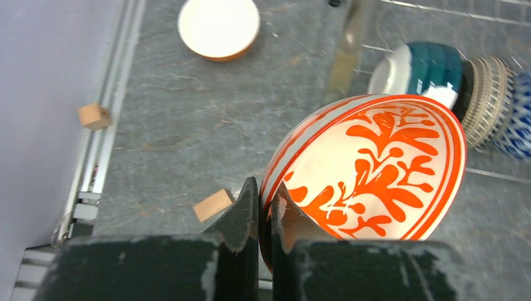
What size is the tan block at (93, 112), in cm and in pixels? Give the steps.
Actual span ≈ 4.0 cm
Opposite edges: (91, 103), (97, 129)
Apparent span = √((97 - 91)² + (129 - 103)²) = 27 px
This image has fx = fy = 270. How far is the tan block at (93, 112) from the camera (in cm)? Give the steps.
Distance = focal length × actual span / apparent span = 270 × 4.0 / 27 = 40.0 cm
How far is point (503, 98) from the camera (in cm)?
27.3
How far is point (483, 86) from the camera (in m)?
0.280
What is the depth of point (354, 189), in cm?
17.9
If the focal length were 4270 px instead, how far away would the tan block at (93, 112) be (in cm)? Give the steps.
Distance = focal length × actual span / apparent span = 4270 × 4.0 / 27 = 632.6 cm
